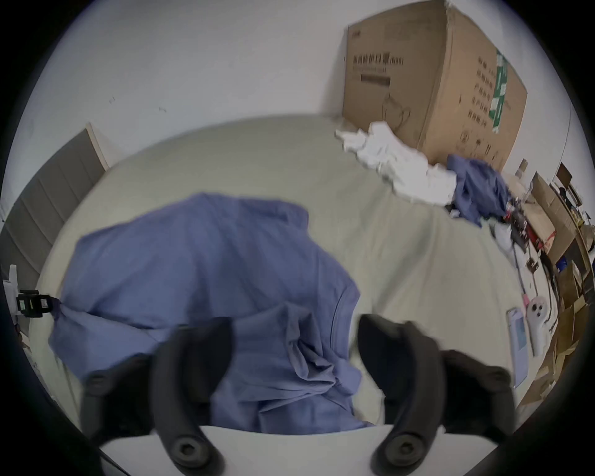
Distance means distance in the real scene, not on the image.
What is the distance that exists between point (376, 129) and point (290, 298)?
48.6 cm

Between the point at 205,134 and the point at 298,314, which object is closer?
the point at 298,314

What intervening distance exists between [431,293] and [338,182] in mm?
249

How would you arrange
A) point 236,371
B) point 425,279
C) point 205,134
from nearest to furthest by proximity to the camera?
point 236,371
point 425,279
point 205,134

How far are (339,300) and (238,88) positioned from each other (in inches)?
36.50

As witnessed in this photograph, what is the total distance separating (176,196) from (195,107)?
0.69 m

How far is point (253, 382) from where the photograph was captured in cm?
12.3

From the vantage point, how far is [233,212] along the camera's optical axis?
0.730ft

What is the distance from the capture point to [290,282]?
18.4cm

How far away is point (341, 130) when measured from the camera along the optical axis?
534 mm

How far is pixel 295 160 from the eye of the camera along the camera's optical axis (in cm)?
37.7

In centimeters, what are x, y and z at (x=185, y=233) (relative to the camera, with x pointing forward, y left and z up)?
(21.5, 15.7, 0.6)

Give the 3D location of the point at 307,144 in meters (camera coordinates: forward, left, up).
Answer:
(0.441, -0.028, 0.259)

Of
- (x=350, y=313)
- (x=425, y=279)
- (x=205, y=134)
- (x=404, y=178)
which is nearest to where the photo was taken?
(x=350, y=313)

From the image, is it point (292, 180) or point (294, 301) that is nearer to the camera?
point (294, 301)

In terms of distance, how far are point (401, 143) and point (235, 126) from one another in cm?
60.0

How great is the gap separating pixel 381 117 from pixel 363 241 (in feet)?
1.59

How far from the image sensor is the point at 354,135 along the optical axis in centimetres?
45.5

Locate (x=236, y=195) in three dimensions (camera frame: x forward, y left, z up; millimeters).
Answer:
(301, 110, 78)

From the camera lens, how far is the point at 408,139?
35.8 cm

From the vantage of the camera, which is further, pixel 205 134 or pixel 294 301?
pixel 205 134

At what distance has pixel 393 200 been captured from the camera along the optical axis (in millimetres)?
293

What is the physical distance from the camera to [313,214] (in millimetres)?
268
